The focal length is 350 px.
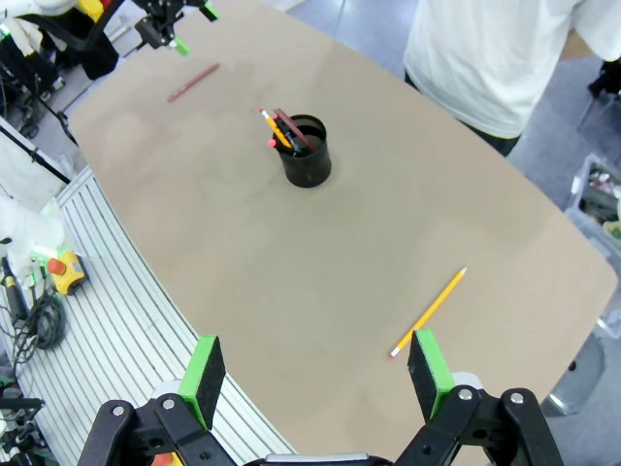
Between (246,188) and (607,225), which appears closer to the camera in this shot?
(246,188)

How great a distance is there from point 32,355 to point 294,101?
89.2 centimetres

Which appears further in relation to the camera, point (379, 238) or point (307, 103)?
point (307, 103)

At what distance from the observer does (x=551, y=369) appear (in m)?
0.45

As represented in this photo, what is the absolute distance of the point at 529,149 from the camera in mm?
1577

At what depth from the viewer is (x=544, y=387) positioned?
17.44 inches

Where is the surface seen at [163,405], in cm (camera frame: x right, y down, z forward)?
(-4.7, 5.2, 9.7)

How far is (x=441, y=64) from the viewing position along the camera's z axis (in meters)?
0.66

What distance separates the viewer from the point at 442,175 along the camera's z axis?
57.5cm

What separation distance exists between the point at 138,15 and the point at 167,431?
324.4 centimetres

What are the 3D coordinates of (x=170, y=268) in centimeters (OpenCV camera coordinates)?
(-24.6, 4.8, 58.2)

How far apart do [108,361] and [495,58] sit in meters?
1.04

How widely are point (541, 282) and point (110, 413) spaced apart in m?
0.61

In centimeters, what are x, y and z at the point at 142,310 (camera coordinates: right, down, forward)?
(-37.4, 15.3, 70.8)

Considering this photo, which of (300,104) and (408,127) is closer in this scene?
(408,127)

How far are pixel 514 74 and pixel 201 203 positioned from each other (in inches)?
25.77

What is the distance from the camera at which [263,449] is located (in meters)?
0.59

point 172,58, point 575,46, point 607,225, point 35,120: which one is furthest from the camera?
point 35,120

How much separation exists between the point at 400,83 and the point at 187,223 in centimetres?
49.4

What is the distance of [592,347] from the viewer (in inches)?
40.95

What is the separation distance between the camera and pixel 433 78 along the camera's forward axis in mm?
708

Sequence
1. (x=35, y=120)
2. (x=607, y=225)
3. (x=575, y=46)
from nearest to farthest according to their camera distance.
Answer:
(x=575, y=46)
(x=607, y=225)
(x=35, y=120)

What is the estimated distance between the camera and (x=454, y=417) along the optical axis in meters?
0.08
